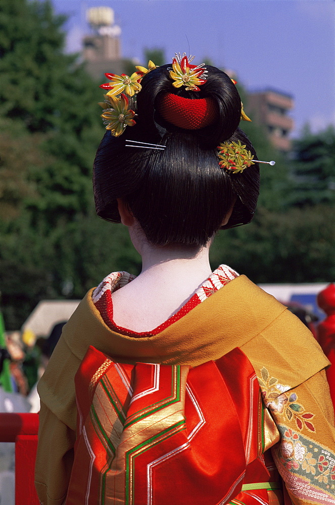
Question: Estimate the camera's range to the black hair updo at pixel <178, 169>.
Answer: about 1.34 m

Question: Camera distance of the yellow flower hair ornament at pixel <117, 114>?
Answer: about 1.39 m

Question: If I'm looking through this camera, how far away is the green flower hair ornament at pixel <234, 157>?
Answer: about 1.37 m

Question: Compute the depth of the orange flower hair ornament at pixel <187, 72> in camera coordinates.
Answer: about 1.37 m

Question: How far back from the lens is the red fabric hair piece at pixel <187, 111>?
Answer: about 1.34 m

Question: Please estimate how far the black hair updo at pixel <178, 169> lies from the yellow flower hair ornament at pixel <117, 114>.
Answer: about 0.15 m

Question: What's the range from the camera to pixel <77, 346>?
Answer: about 1.43 m

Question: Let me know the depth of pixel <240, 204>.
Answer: about 1.43 m

